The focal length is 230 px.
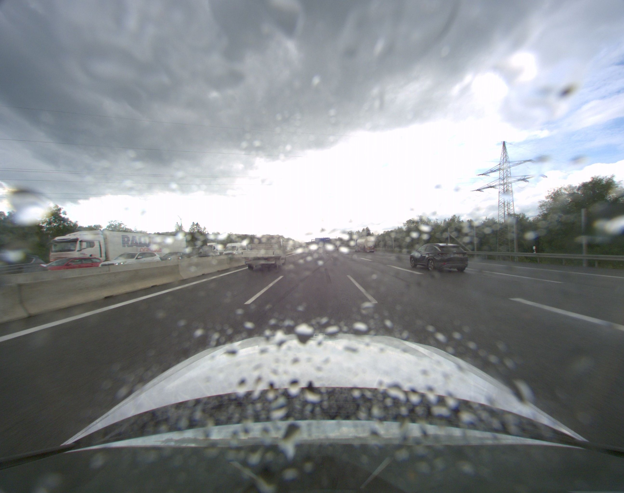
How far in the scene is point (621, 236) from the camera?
106ft

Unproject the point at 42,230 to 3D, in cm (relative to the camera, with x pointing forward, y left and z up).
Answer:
(6361, 7473, 379)

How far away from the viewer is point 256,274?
13.4m

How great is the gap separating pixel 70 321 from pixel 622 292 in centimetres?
1474

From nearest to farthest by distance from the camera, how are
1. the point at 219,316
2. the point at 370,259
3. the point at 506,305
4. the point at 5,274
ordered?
1. the point at 219,316
2. the point at 506,305
3. the point at 5,274
4. the point at 370,259

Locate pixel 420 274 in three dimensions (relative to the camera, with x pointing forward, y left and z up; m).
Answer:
(11.91, -5.33, -1.47)

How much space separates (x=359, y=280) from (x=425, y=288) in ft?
9.90

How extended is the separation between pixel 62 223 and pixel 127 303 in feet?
293

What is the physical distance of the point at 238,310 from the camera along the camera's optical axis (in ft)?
19.0

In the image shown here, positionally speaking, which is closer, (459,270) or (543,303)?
(543,303)

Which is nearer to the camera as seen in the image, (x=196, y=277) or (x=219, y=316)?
(x=219, y=316)

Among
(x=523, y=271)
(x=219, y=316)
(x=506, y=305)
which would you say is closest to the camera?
(x=219, y=316)

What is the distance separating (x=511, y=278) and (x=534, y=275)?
1.68 meters

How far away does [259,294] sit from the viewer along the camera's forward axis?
762cm

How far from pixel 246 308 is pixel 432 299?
5074 millimetres

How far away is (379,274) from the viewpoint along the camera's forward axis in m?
12.5

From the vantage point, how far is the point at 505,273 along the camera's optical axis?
11741mm

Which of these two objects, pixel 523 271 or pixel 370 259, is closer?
pixel 523 271

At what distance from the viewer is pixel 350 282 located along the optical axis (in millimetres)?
9966

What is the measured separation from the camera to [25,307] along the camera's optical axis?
5478 mm

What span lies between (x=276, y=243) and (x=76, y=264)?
14.7 m

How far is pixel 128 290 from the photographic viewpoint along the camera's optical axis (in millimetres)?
8242

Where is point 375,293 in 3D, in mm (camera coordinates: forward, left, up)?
(7459, -1885, -1516)
